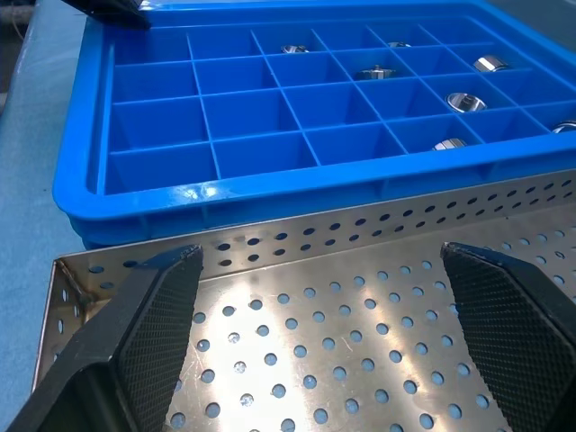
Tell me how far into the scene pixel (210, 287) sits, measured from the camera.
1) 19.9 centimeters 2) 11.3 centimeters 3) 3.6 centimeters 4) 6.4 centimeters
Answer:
1
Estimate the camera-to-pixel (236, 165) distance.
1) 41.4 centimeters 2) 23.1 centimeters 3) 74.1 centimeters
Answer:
2
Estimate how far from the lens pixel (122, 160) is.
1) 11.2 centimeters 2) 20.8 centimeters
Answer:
2
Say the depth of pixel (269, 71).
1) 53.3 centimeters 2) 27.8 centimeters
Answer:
2
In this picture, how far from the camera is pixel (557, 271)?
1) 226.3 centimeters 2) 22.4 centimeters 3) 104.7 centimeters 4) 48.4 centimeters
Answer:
2
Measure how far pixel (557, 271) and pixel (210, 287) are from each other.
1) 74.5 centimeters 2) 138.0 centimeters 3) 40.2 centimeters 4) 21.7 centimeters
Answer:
4
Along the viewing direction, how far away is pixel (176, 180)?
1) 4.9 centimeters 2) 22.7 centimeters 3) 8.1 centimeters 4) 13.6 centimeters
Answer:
2
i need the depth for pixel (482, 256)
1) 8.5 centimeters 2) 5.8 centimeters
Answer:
1
